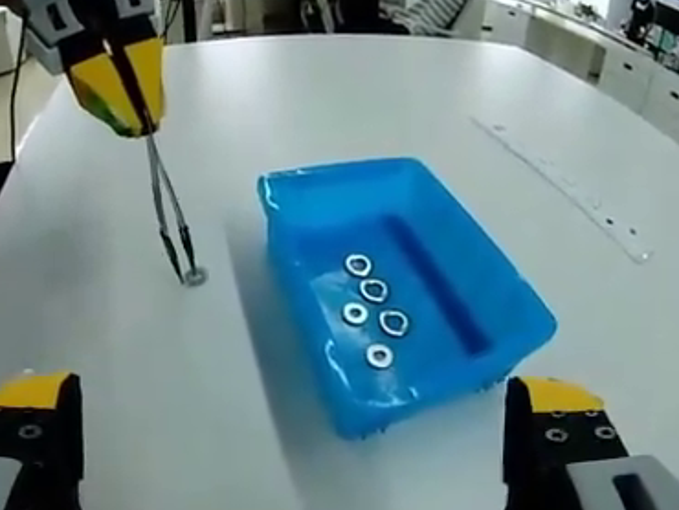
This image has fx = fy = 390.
Query: Which is farther out, the surface at (222, 261) or the surface at (402, 457)?
Result: the surface at (222, 261)
Query: How far off is the surface at (498, 483) from whoever took this picture? Measure in metres.
Result: roughly 0.168 metres
Query: How far is the surface at (287, 138) from me, looking through this camera? Measure in metres.
Result: roughly 0.390 metres
Query: From the camera's point of view, is the surface at (272, 81) or the surface at (422, 0) farther away?
Result: the surface at (422, 0)
Query: Between the surface at (287, 138) and the surface at (267, 402), how far is it? Measure in metres.
Result: roughly 0.282 metres
